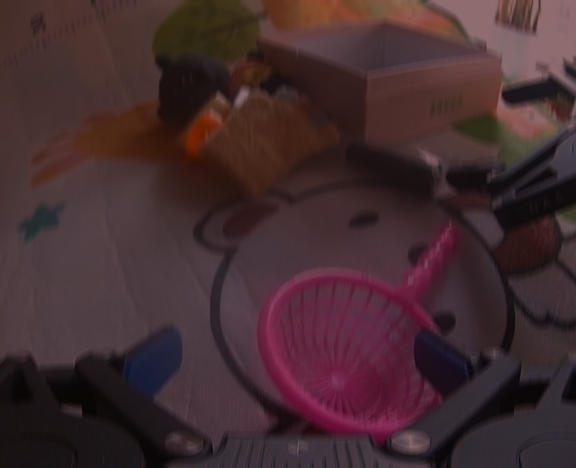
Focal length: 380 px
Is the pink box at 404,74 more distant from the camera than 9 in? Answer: yes
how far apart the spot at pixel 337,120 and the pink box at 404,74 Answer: roughly 2.8 in
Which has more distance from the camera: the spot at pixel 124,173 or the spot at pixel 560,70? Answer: The spot at pixel 124,173, by depth.
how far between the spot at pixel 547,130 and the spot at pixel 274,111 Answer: Approximately 11.9 in.
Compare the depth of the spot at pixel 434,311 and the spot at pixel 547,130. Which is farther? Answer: Looks like the spot at pixel 547,130.
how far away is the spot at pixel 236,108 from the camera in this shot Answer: 11.4 in from the camera.
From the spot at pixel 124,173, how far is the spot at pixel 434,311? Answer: Around 10.4 in, point to point.
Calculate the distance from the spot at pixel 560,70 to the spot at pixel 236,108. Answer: 10.3 in or so.
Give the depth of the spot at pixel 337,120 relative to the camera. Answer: The depth is 12.5 in.
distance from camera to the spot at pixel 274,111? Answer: Roughly 11.0 in.
